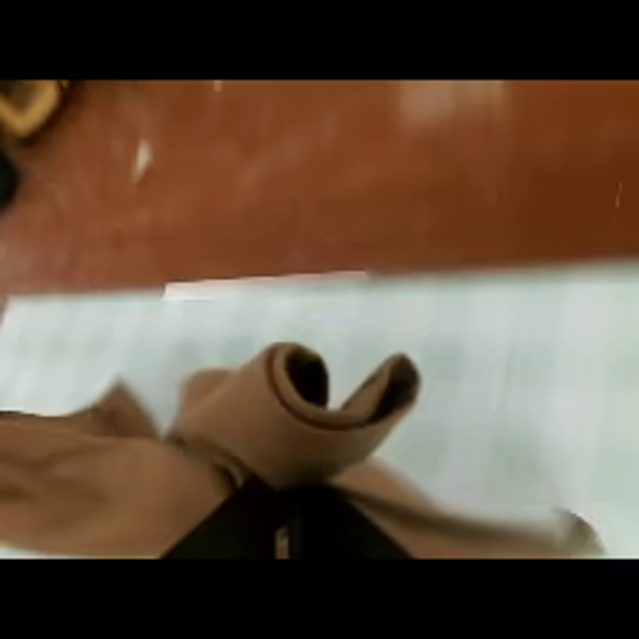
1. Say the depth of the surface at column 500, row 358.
About 555mm.
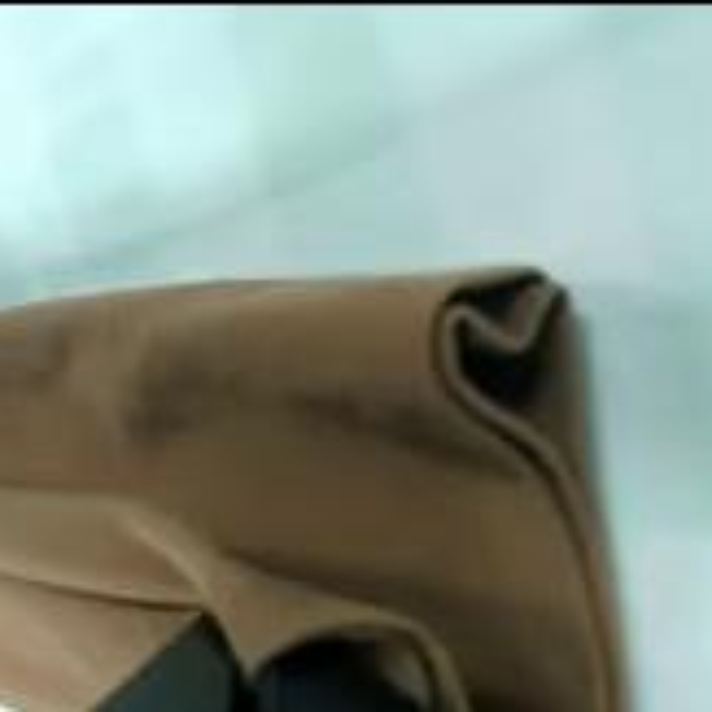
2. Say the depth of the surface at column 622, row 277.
About 179mm.
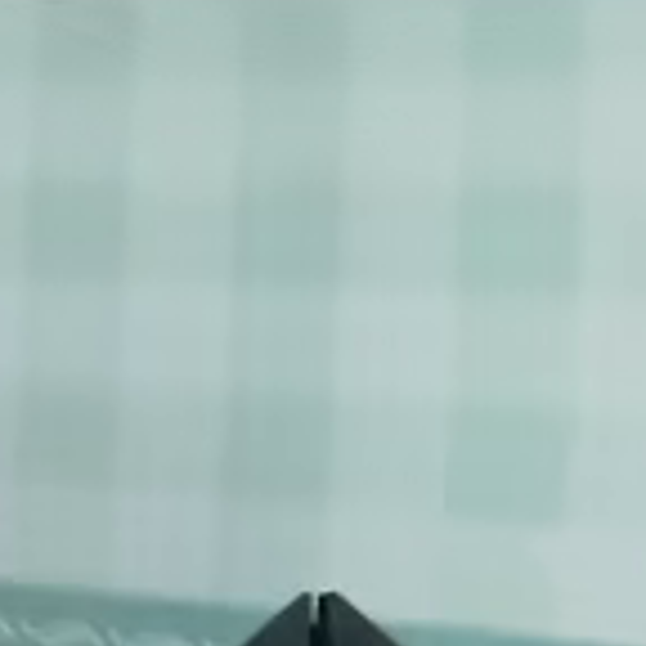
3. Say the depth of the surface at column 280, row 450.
About 381mm.
